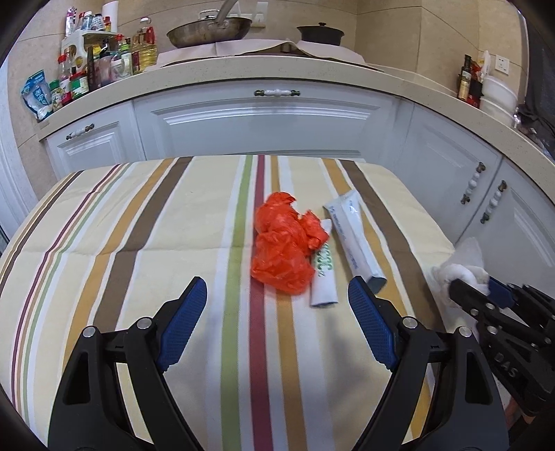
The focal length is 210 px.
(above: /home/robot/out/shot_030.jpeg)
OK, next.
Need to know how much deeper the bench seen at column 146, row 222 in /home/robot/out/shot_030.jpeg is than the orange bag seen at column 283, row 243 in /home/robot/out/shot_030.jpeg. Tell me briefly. Close to 63 millimeters.
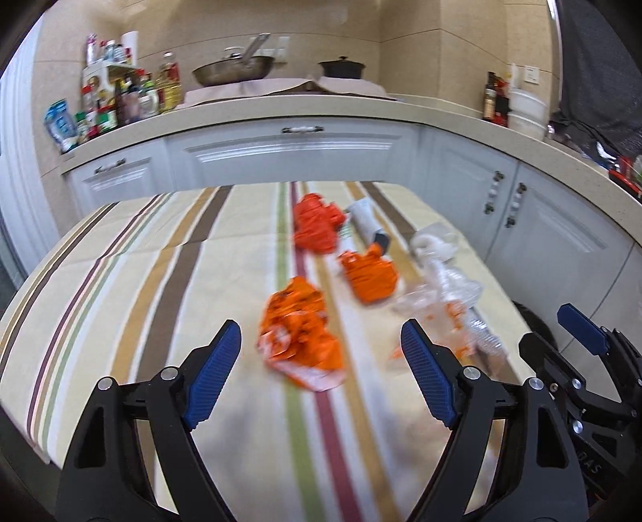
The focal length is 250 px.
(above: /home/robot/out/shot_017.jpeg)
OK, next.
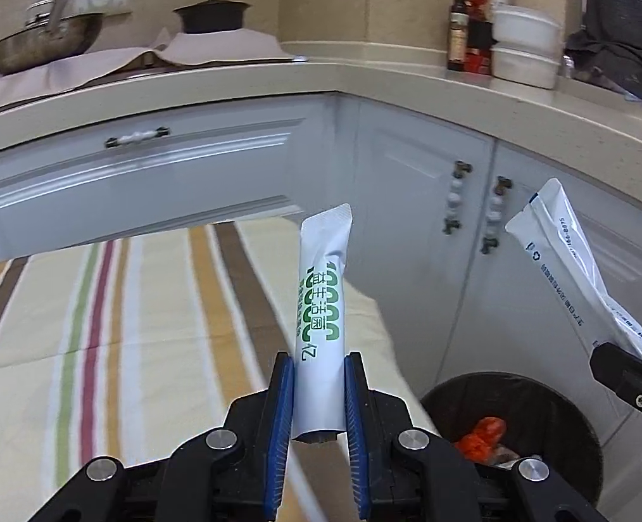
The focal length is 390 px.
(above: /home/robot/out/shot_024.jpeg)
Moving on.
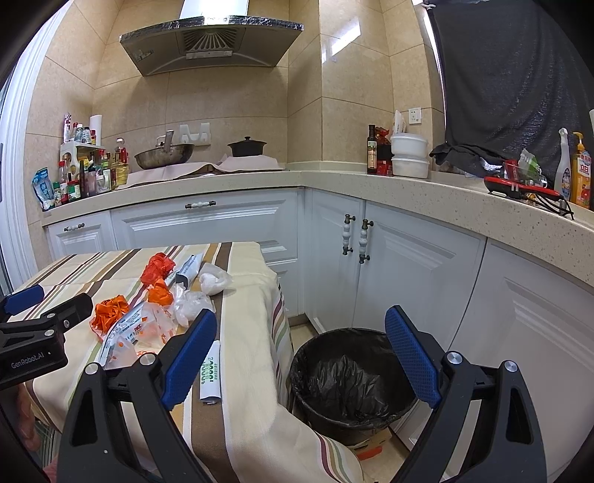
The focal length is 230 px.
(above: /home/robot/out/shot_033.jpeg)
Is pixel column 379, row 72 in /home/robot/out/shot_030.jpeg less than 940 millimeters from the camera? Yes.
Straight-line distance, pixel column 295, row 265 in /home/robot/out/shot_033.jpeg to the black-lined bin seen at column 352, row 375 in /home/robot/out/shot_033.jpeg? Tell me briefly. Estimated: 604 millimeters.
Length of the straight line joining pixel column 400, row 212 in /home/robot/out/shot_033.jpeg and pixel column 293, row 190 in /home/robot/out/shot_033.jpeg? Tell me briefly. The distance is about 530 millimeters.
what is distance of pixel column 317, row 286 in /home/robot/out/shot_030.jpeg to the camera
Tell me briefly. Roughly 159 millimeters.
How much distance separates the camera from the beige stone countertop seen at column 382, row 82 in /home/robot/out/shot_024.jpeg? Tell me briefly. About 614 millimeters from the camera.
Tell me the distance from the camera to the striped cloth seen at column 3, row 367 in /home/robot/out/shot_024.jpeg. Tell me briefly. 246 millimeters or so.
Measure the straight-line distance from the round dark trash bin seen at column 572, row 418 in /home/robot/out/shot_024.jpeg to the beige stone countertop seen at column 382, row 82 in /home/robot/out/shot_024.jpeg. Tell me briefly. I'd say 600 millimeters.
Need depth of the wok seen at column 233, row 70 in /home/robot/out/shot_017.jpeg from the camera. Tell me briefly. That's 593 millimeters.
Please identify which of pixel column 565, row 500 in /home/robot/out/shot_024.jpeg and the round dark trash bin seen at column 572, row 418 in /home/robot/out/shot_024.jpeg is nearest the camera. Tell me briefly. Pretty sure it's pixel column 565, row 500 in /home/robot/out/shot_024.jpeg.
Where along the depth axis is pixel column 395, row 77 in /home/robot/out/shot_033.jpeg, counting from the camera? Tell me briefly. 906 millimeters from the camera.
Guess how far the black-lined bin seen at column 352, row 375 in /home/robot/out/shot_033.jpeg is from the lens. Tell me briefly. 476 millimeters.
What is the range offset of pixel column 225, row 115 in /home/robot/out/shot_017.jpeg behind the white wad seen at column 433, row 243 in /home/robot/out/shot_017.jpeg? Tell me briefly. By about 285 millimeters.
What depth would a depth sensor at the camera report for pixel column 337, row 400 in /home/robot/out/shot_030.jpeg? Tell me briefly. 100 millimeters.
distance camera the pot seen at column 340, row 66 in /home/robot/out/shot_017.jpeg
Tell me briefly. Maybe 734 millimeters.
